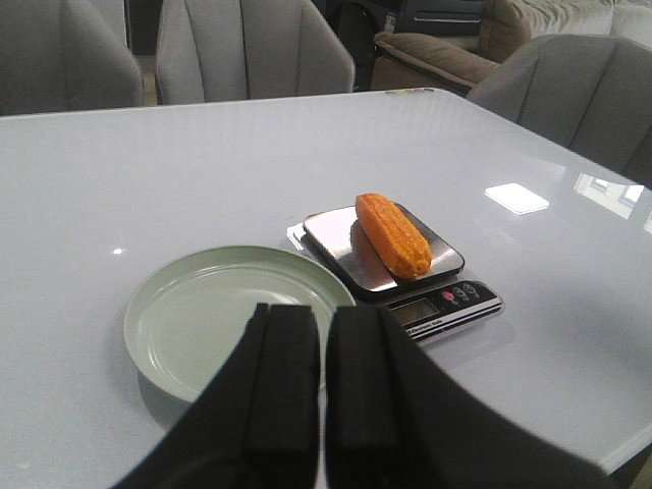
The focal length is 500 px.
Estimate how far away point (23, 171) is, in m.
0.641
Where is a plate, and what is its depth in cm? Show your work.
Pixel: (164, 280)
Edges: (132, 361), (329, 272)
Span in the image = √((329 - 132)² + (361 - 272)²) = 216 px
Physical span ≈ 19.4 cm
Distance = focal length · physical span / span in the image = 500 · 19.4 / 216 = 44.9 cm
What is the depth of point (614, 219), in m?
0.727
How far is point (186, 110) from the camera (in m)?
0.874
